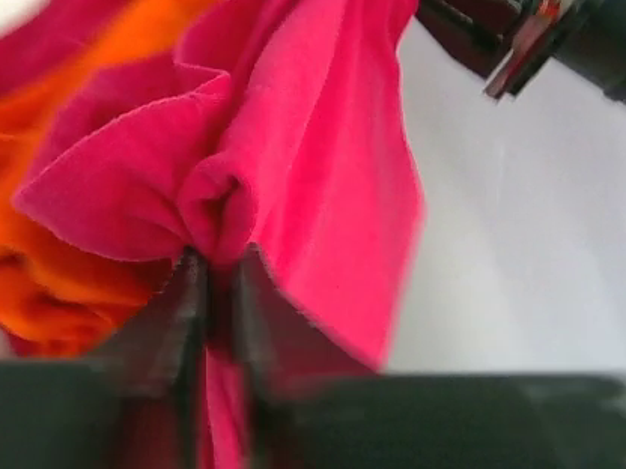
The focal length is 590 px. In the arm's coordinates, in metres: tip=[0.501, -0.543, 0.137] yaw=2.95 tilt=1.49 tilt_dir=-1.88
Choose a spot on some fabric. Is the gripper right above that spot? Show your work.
Fabric: at (60, 296)
Where the gripper would land: (104, 294)
Error right in the picture ≈ -0.006 m
Error up in the picture ≈ 0.000 m
Picture right, in the arm's axes = (cos(yaw), sin(yaw)) = (cos(2.95), sin(2.95)) = (-0.982, 0.190)
Picture up, in the arm's axes = (-sin(yaw), cos(yaw)) = (-0.190, -0.982)
Move = error right * picture right + error up * picture up = -0.006 * (-0.982, 0.190) + 0.000 * (-0.190, -0.982) = (0.006, -0.001) m
Goal = tip + move = (0.501, -0.543) + (0.006, -0.001) = (0.507, -0.544) m
Length of the move = sqrt(0.006^2 + (-0.001)^2) = 0.006 m
Lined up (within 0.02 m)? 0.006 < 0.02, so yes
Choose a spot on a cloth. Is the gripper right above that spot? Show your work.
Cloth: at (258, 134)
Where the gripper would land: (104, 294)
Error right in the picture ≈ -0.012 m (measured parallel to the ground, though from here the point appears right of the landing spot)
Error up in the picture ≈ 0.024 m
Picture right, in the arm's axes = (cos(yaw), sin(yaw)) = (cos(2.95), sin(2.95)) = (-0.982, 0.190)
Picture up, in the arm's axes = (-sin(yaw), cos(yaw)) = (-0.190, -0.982)
Move = error right * picture right + error up * picture up = -0.012 * (-0.982, 0.190) + 0.024 * (-0.190, -0.982) = (0.007, -0.026) m
Goal = tip + move = (0.501, -0.543) + (0.007, -0.026) = (0.508, -0.569) m
Length of the move = sqrt(0.007^2 + (-0.026)^2) = 0.027 m
Lined up (within 0.02 m)? 0.027 >= 0.02, so no
